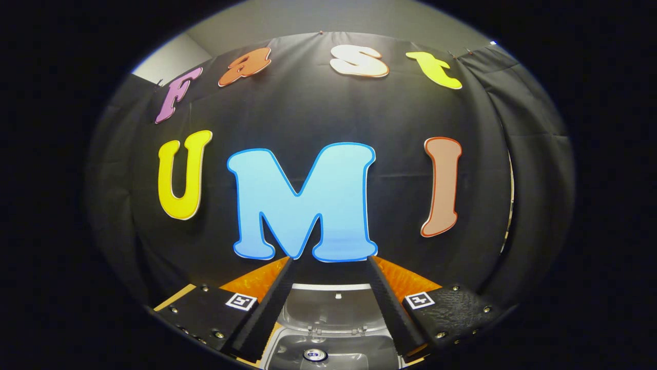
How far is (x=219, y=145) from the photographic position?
339 millimetres

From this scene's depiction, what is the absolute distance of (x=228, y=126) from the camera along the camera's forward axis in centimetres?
34.1

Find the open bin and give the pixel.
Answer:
(328,329)

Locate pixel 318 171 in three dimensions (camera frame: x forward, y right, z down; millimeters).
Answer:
(329, -25, -43)

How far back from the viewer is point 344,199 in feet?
1.075

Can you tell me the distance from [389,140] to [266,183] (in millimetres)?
294

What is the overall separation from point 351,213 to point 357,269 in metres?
0.173

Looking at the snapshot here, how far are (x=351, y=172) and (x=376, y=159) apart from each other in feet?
0.222

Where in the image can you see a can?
[314,354]

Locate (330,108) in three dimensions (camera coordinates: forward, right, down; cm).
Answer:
(34.0, -0.1, -21.8)

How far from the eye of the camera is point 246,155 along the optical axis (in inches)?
13.04

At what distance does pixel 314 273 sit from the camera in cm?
34.9

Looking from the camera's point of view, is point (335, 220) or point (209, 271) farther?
point (209, 271)

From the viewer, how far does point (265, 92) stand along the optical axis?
13.48 inches

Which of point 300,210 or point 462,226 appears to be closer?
point 300,210

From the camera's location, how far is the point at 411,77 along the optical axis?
1.123 feet

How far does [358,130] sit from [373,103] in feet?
0.332

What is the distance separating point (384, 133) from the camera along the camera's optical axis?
1.112 feet
